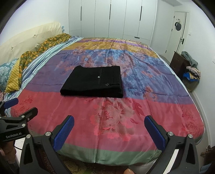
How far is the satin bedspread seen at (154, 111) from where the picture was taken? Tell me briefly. In camera coordinates, the satin bedspread seen at (154, 111) has a depth of 12.5 in.
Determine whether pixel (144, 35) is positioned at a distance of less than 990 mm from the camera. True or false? False.
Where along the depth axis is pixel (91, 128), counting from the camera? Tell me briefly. Pixel (91, 128) has a depth from the camera of 10.2 in.
